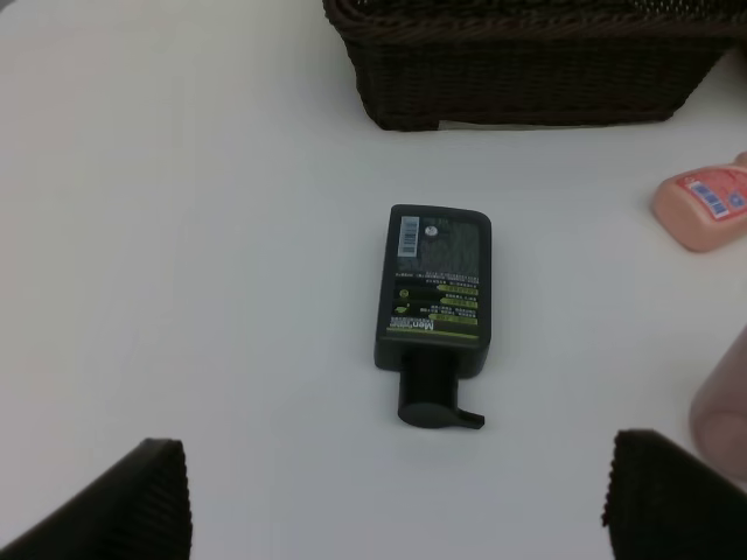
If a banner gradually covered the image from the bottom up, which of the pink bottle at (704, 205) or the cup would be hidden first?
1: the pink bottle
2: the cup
2: the cup
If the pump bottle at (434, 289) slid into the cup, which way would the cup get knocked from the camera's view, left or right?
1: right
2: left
1: right
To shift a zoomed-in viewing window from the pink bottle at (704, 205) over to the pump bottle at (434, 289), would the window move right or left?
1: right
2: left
2: left
